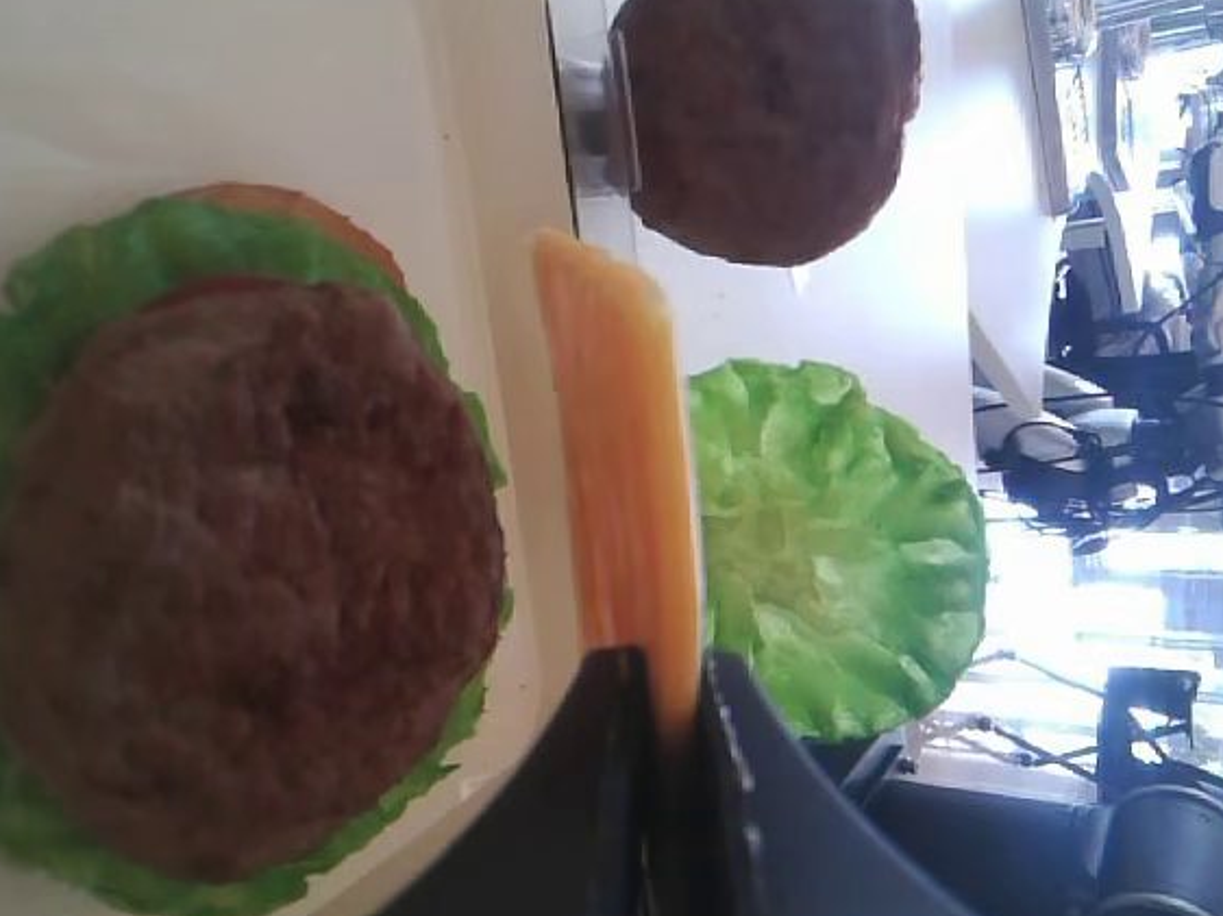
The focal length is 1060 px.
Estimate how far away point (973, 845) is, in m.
0.455
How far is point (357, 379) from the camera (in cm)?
17.4
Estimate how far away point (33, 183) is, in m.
0.177
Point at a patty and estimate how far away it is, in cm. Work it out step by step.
Location: (242, 584)
Opposite edges: (240, 878), (261, 283)
Apparent span = √((261 - 240)² + (878 - 283)²) = 595 px
Actual span ≈ 8.8 cm
Depth = focal length · actual span / apparent span = 1060 · 8.8 / 595 = 15.7 cm
